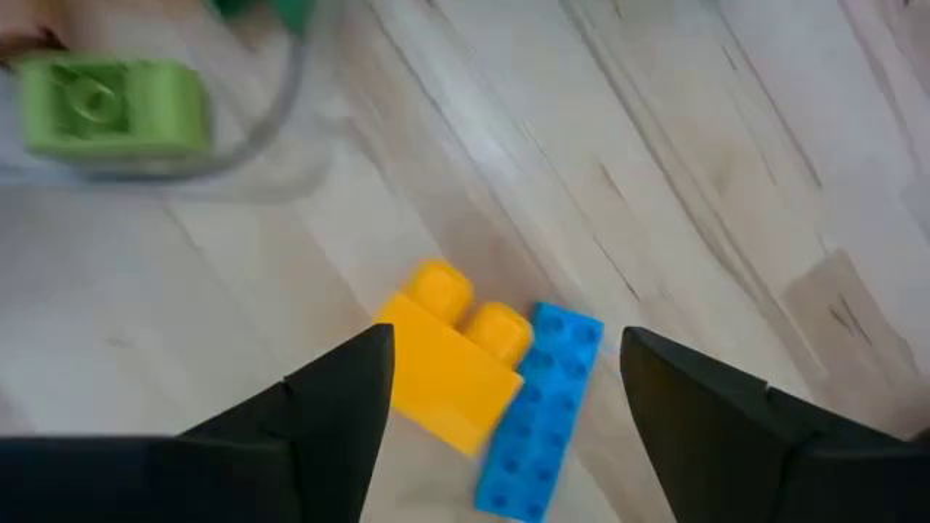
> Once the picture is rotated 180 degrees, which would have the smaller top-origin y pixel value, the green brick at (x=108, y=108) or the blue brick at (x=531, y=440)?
The blue brick
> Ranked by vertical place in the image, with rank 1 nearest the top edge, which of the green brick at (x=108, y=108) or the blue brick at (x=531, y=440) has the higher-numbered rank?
The blue brick
